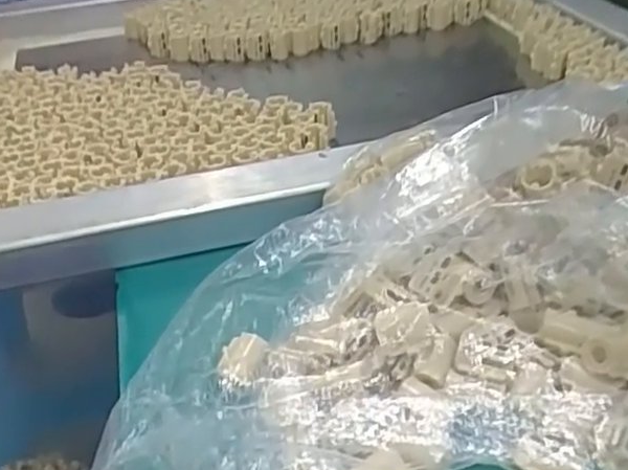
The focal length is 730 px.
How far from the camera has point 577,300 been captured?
0.294 metres

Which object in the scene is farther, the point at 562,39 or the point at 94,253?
the point at 562,39

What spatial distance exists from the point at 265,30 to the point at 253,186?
22.9cm

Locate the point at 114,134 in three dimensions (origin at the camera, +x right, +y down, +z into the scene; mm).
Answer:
(-118, -60, 430)

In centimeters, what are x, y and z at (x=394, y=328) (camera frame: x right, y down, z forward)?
(2.8, 3.3, 26.0)

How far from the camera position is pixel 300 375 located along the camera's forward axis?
25.1cm

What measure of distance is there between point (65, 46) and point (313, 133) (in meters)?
0.329

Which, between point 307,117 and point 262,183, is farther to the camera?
point 307,117

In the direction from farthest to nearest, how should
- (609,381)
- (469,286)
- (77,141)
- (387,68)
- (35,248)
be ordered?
(387,68), (77,141), (35,248), (469,286), (609,381)

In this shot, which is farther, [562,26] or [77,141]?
[562,26]

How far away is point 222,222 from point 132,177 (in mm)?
64

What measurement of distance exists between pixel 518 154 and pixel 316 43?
306mm

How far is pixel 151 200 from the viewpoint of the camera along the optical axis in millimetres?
358

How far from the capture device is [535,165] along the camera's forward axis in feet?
1.007

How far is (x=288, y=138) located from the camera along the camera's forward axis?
0.413 meters

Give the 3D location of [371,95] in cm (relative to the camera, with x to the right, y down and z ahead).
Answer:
(4.6, -11.2, 59.2)

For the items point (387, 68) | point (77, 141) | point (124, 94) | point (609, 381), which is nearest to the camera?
point (609, 381)

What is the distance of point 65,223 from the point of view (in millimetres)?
346

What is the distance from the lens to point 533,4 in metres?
0.566

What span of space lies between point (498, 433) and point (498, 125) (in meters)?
0.134

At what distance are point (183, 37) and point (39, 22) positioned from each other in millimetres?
162

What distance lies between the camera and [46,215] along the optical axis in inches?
13.92

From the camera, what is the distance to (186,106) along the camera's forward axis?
0.461 m
